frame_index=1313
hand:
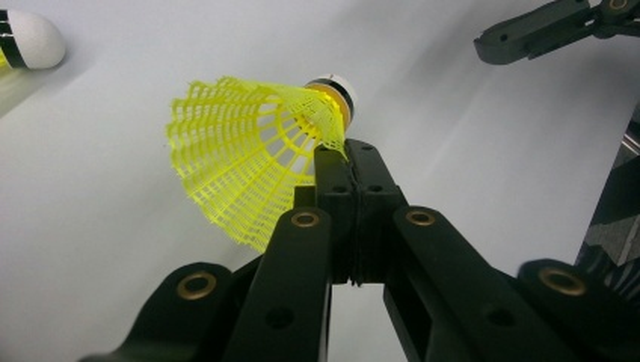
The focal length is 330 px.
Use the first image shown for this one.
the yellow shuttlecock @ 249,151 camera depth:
13.5cm
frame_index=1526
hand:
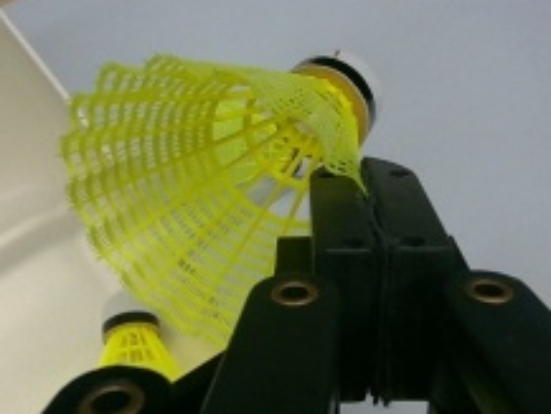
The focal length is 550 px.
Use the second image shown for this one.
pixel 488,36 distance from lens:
37.4cm
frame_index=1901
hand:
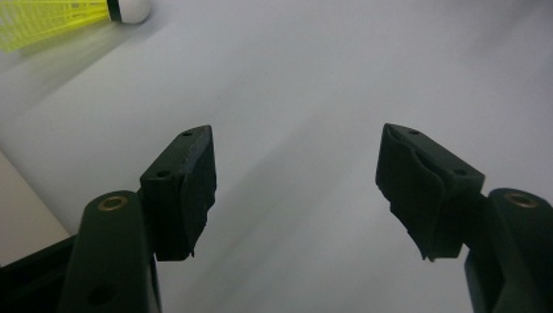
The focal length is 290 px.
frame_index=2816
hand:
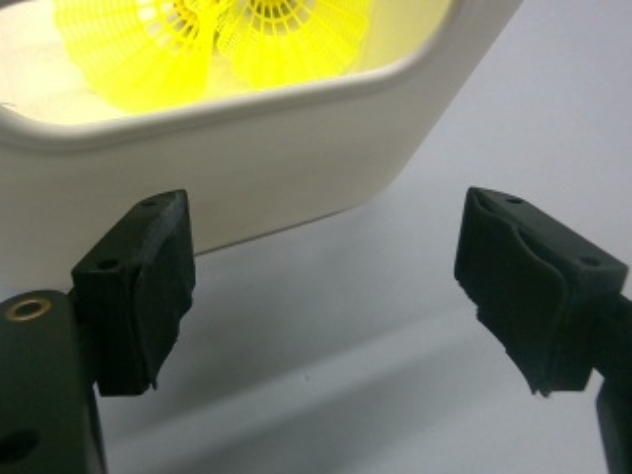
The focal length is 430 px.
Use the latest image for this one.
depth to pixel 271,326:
15.4cm
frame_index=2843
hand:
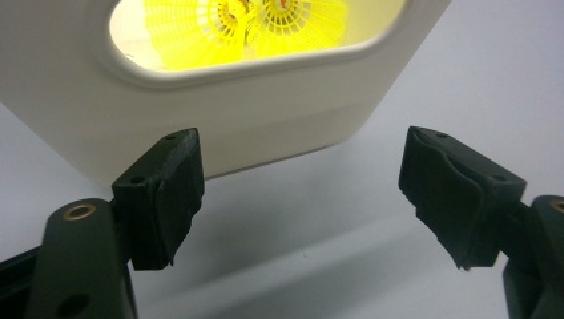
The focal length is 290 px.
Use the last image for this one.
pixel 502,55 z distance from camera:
26.8cm
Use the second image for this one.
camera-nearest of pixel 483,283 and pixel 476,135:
pixel 483,283
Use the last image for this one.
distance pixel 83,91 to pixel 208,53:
13.2cm
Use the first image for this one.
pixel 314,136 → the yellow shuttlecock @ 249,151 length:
3.0cm
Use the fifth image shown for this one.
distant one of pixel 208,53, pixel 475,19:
pixel 475,19
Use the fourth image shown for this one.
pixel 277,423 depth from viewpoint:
14.0cm
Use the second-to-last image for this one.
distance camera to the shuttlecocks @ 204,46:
19.6cm
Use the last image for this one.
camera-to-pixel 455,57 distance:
25.4cm
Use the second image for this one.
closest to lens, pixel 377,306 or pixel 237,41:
pixel 377,306
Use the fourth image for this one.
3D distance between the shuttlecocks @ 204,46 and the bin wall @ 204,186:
11.2cm
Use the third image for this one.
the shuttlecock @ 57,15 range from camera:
15.4cm
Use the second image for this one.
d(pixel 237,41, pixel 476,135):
16.3cm
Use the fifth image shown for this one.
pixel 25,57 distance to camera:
6.6cm
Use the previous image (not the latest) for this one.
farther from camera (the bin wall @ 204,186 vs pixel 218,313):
pixel 218,313
